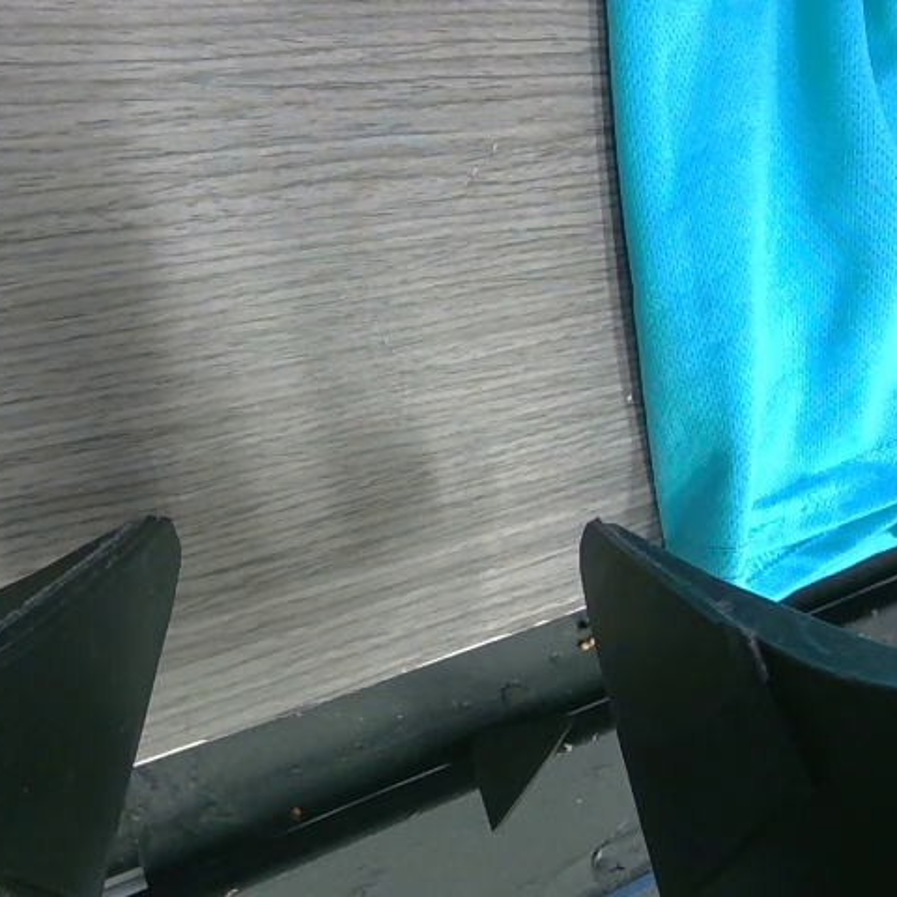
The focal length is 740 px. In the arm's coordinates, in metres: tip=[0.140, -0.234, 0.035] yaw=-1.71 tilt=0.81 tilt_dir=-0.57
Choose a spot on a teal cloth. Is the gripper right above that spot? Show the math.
Teal cloth: at (806, 139)
Going straight down, the gripper lands at: (336, 516)
Offset right in the image ≈ 0.125 m
Offset up in the image ≈ 0.094 m
Image right, in the arm's axes = (cos(yaw), sin(yaw)) = (cos(-1.71), sin(-1.71)) = (-0.139, -0.990)
Image up, in the arm's axes = (-sin(yaw), cos(yaw)) = (0.990, -0.139)
Move = offset right × image right + offset up × image up = 0.125 × (-0.139, -0.990) + 0.094 × (0.990, -0.139) = (0.076, -0.137) m
Target = tip + move = (0.140, -0.234) + (0.076, -0.137) = (0.216, -0.371) m
Distance to move = √(0.076² + (-0.137)²) = 0.157 m
Lined up (within 0.02 m)? 0.157 ≥ 0.02, so no
